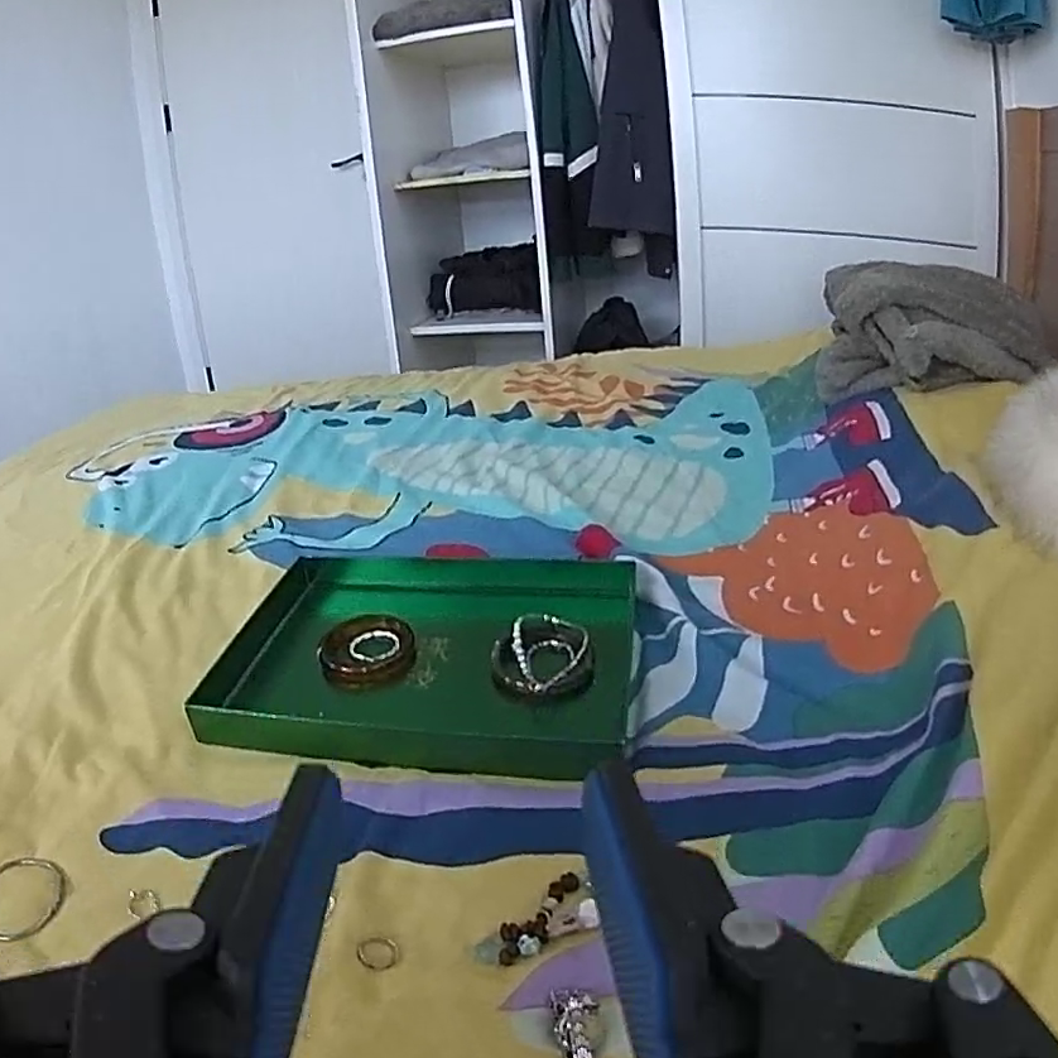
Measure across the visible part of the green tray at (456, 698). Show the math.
True size ≈ 30.9 cm
Opposite edges: (219, 659), (630, 671)
Apparent size = √((630 − 219)² + (671 − 659)²) = 411 px
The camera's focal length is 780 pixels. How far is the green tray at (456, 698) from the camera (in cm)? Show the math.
Distance from the camera = focal length × true size ÷ apparent size = 780 × 30.9 ÷ 411 = 58.6 cm
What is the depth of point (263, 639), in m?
0.619
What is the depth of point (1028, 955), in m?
0.207
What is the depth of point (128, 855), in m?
0.436
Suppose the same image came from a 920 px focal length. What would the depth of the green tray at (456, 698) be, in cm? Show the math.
Distance from the camera = focal length × true size ÷ apparent size = 920 × 30.9 ÷ 411 = 69.2 cm
